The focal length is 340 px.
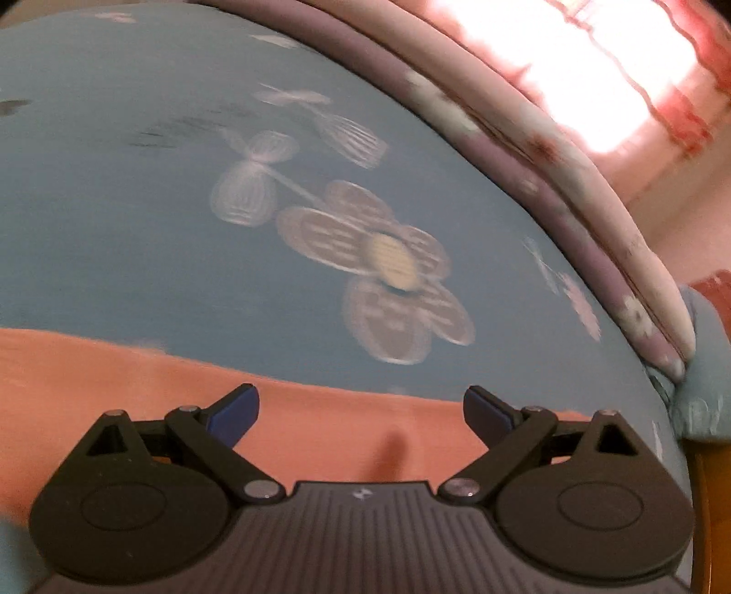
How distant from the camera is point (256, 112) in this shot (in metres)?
0.29

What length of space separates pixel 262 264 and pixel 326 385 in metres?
0.08

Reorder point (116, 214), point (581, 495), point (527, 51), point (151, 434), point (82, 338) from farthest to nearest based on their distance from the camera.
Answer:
point (527, 51) > point (116, 214) > point (82, 338) > point (151, 434) > point (581, 495)

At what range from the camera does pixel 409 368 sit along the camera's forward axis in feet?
0.71

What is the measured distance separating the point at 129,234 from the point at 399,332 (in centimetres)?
18.1

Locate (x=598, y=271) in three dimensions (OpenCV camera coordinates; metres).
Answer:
(0.560, -0.086, 0.662)

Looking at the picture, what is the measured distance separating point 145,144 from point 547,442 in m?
0.28

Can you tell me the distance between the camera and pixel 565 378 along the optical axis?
13.71 inches

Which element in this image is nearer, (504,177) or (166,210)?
(166,210)

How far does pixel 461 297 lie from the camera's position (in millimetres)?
302

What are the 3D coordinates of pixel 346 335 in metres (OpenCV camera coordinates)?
(-0.009, 0.016, 0.203)

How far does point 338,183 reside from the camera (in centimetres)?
29.0

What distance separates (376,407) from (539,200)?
0.66m

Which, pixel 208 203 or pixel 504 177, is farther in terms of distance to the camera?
pixel 504 177

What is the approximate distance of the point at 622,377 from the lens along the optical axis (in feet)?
1.71

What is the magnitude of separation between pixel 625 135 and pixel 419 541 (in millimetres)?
2430

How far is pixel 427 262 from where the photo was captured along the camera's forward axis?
0.30m

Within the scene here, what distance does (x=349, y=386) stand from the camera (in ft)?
0.60

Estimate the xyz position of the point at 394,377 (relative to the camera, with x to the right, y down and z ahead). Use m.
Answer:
(0.019, 0.043, 0.205)

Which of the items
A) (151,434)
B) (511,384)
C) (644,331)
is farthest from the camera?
(644,331)

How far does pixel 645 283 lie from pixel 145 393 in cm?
98.0

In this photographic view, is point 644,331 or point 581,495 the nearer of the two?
point 581,495

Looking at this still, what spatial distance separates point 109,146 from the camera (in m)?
0.17
